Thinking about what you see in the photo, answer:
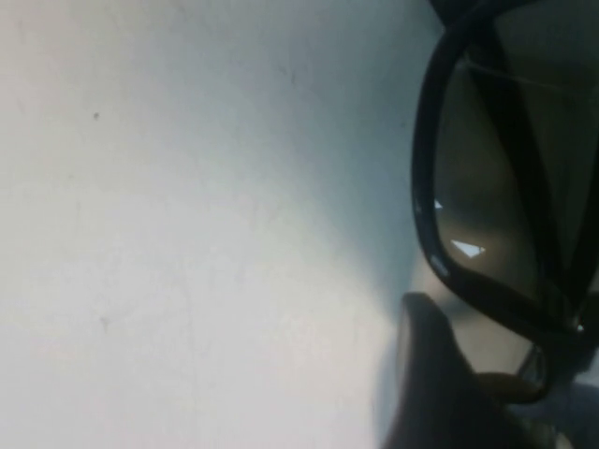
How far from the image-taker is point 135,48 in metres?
0.12

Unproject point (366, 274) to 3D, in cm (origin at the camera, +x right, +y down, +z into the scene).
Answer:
(1.6, 0.9, 13.6)

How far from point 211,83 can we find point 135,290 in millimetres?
53

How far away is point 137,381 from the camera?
0.15 m

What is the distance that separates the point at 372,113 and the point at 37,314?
9.3 cm

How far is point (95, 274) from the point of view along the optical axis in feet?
0.44

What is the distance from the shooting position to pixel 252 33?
0.387ft

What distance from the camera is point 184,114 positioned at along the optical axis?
0.397ft

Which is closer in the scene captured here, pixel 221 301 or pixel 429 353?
pixel 429 353

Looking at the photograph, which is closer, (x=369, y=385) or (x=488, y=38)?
(x=488, y=38)

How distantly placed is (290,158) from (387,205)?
2.5cm

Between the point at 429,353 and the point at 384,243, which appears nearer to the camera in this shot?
the point at 429,353

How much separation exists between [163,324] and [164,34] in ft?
0.22

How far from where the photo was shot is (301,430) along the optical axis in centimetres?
15.3

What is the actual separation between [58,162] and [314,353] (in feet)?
0.25

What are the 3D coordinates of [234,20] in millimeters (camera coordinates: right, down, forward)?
(-13, -44, 116)

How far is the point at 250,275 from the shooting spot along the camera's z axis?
0.14 meters

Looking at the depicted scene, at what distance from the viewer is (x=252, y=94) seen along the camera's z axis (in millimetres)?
122

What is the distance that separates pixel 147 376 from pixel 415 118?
91 mm

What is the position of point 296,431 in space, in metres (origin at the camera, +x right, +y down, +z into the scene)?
(0.000, 0.052, 0.153)

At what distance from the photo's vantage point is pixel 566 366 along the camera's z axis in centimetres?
11.7
